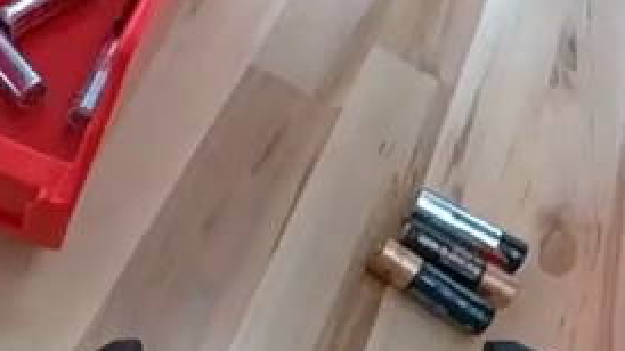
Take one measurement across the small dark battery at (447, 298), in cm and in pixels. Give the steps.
True size ≈ 4.9 cm
Edge pixels: (377, 252), (487, 325)
Size in the image = √((487 - 377)² + (325 - 252)²) = 132 px
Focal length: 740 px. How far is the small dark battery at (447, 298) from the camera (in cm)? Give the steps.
Depth = focal length × true size / size in the image = 740 × 4.9 / 132 = 27.5 cm
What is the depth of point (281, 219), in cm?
28.0
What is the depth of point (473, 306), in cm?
27.4
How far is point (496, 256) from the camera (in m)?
0.290
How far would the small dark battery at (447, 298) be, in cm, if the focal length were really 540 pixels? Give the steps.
Depth = focal length × true size / size in the image = 540 × 4.9 / 132 = 20.0 cm
